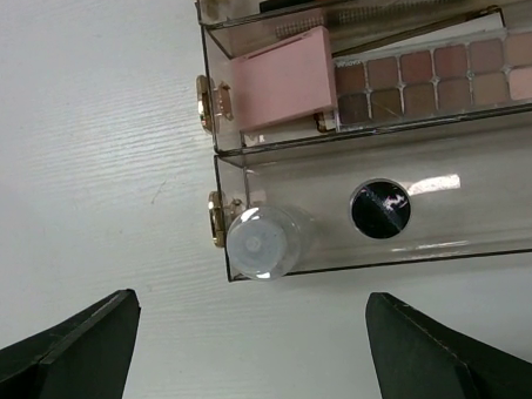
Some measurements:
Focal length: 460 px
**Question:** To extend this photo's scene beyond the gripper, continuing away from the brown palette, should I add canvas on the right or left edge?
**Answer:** left

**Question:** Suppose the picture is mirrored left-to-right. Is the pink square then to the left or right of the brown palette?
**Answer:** right

